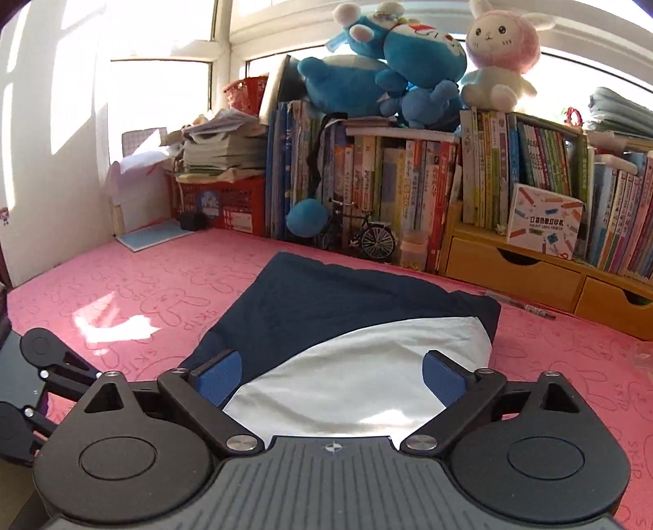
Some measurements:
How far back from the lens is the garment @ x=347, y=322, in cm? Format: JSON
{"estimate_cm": 25.7}
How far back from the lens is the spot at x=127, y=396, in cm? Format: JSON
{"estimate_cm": 6.2}
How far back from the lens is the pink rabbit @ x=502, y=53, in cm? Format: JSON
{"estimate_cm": 36.1}
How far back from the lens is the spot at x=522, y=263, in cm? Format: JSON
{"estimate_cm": 41.8}
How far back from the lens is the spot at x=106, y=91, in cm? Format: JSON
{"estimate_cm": 49.5}
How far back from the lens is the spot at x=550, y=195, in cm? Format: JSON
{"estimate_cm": 35.9}
